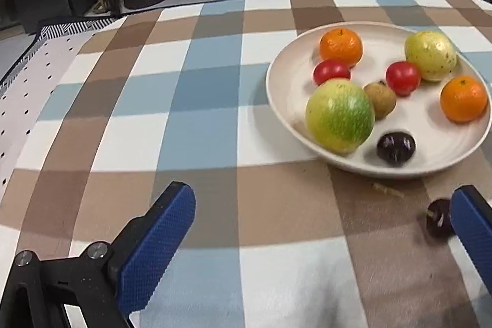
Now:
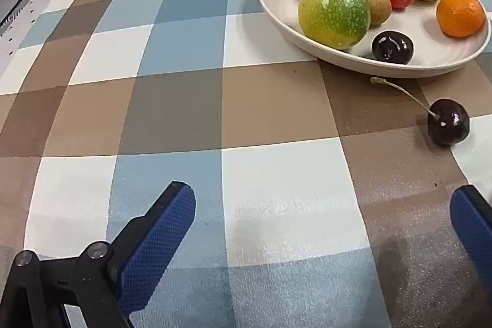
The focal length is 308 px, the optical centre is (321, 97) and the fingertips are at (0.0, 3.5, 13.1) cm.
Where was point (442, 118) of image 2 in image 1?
[439, 218]
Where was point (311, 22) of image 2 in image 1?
[317, 129]
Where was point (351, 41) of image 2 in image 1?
[356, 145]
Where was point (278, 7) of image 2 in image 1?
[287, 100]
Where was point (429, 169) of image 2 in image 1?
[426, 263]
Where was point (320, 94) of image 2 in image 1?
[327, 193]
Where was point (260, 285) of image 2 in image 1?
out of view
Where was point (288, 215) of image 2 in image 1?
[298, 305]
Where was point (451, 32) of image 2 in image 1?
[454, 117]
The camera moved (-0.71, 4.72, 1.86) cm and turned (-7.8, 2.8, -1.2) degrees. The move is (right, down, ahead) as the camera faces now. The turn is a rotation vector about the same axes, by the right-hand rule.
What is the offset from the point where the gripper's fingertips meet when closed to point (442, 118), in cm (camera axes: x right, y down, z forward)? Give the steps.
In image 1: (439, 218)
Lens distortion: too large to triangulate
Depth by eye: about 19.4 cm
Right of the camera: about 8.1 cm
Down from the camera: about 1.5 cm
Offset = (right, down, depth) - fingertips = (8.1, 1.5, 19.4) - (0.0, 3.5, 13.1) = (8.1, -2.0, 6.3) cm
Between the fingers? no
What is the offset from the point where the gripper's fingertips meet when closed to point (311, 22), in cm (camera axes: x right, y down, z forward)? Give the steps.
In image 1: (317, 129)
Lens distortion: small
Corrected for the turn = (317, 129) rotated by (7.8, -2.8, 1.2) degrees = (302, 87)
Parallax in y = 87 - 22 = 65 px
Pixels from centre = 87 - 97 = -10 px
Depth = (focal length * move down - pixels from centre * move ahead) / parallax = (308 * 4.72 - (-10) * 1.86) / 65 = (1453.76 - (-18.6)) / 65 = 1472.36 / 65 = 22.7 cm
Right of the camera = (x - centre x) * depth / focal length = (311 - 321) * 22.7 / 308 = -0.7 cm
Down from the camera = (y - centre y) * depth / focal length = (22 - 97) * 22.7 / 308 = -5.5 cm
Offset = (right, down, depth) - fingertips = (-0.7, -5.5, 22.7) - (0.0, 3.5, 13.1) = (-0.7, -9.0, 9.6) cm
Between the fingers? no
